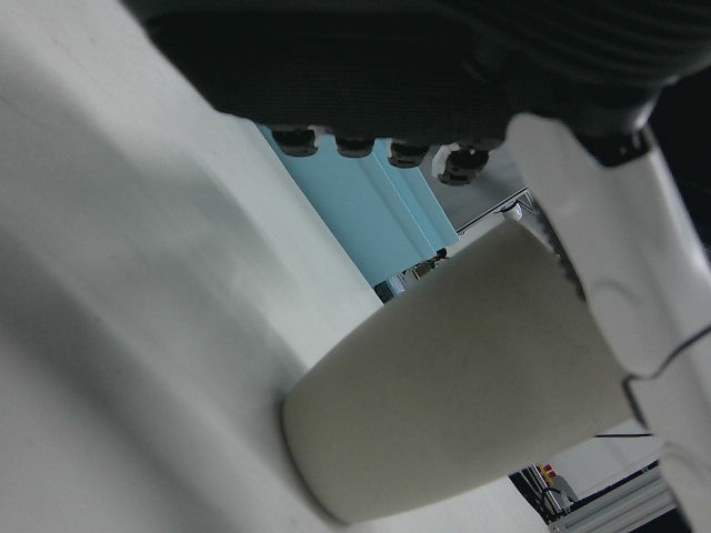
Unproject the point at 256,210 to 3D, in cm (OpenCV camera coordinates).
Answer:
(-6.4, -3.4, 32.5)

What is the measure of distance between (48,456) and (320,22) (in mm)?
87

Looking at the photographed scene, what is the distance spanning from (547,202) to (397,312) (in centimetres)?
9.7

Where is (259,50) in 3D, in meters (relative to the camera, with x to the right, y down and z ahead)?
(-0.015, -0.032, 0.077)

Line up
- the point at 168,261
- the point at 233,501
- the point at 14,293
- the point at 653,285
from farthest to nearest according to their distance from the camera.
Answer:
the point at 168,261, the point at 233,501, the point at 14,293, the point at 653,285

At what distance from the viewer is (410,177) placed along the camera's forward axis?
577 mm

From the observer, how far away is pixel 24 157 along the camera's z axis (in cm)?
13.8

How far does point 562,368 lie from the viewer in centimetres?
14.2

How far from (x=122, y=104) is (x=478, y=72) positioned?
195 mm

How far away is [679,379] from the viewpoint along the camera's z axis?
7.6 centimetres

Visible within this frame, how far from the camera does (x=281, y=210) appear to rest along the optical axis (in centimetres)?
39.5

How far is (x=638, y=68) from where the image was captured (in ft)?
0.199

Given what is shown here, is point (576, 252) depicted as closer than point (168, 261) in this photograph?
Yes

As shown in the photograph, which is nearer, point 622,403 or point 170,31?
point 170,31

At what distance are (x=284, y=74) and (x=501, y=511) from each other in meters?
0.534

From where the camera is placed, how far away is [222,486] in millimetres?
132

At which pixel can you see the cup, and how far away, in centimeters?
[456, 389], 14.9 centimeters

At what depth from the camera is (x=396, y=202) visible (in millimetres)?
576
